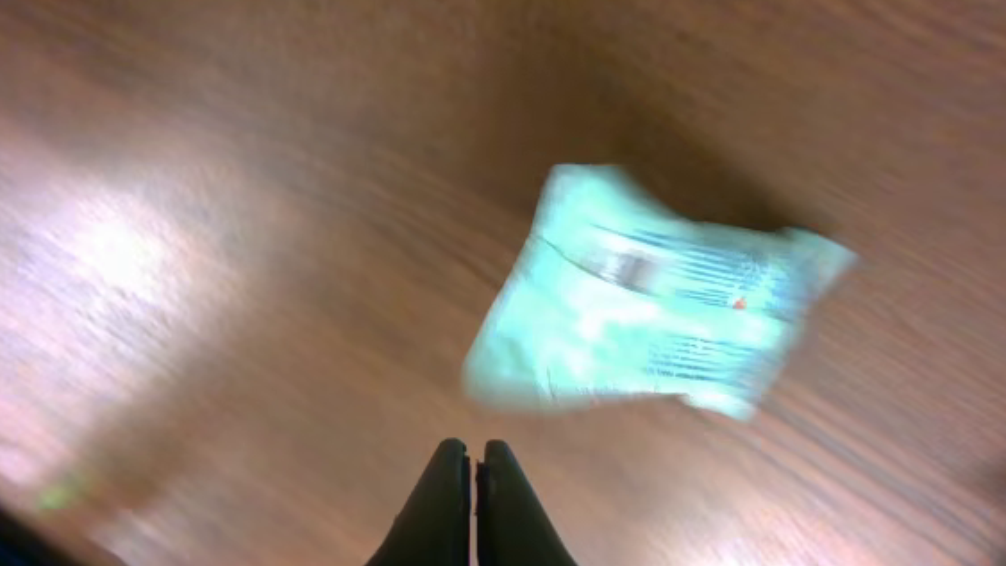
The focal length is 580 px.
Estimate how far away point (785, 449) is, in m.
0.241
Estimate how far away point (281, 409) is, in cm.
31.3
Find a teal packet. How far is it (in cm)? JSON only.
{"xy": [651, 306], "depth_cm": 23.7}
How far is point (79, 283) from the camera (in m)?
0.341
